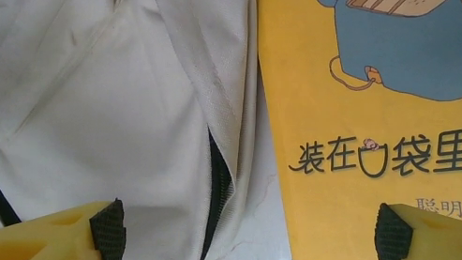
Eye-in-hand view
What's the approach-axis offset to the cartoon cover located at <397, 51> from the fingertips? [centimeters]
Roughly 6.2 cm.

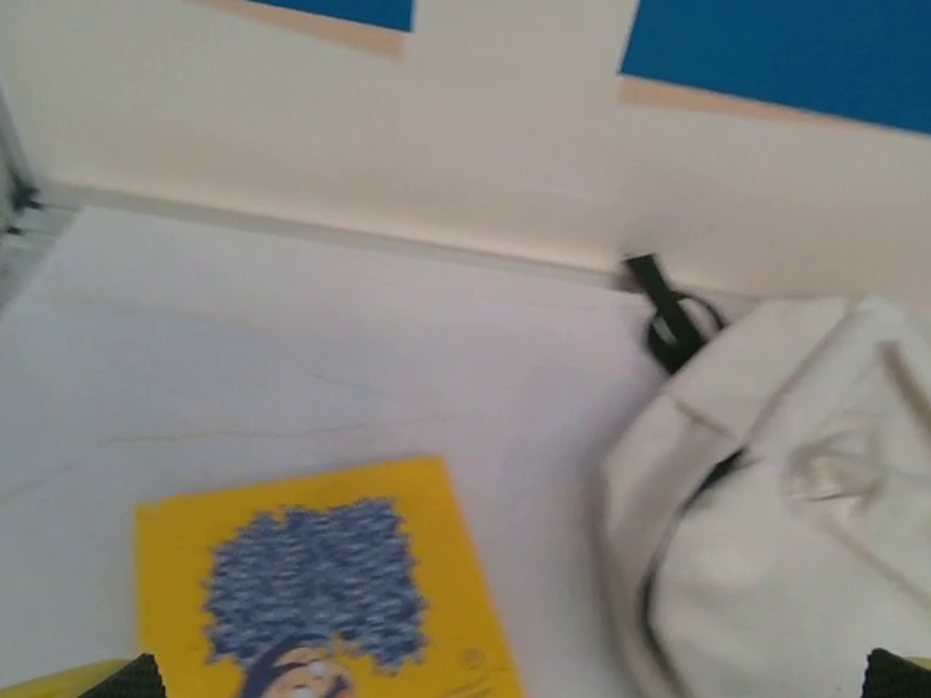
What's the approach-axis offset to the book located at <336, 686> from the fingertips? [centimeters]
Roughly 13.4 cm.

